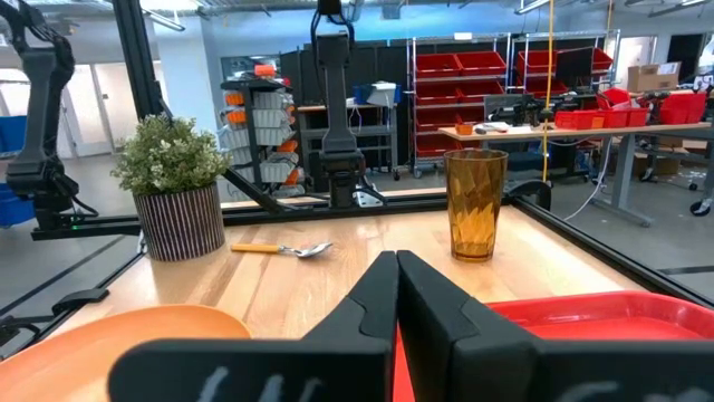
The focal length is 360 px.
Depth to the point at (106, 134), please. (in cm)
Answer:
488.8 cm
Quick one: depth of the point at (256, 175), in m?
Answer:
2.702 m
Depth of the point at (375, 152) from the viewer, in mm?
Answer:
4427 mm
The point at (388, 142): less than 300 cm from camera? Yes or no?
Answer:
no
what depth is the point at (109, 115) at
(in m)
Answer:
4.859 m
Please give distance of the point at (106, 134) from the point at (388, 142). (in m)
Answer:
3.878 m
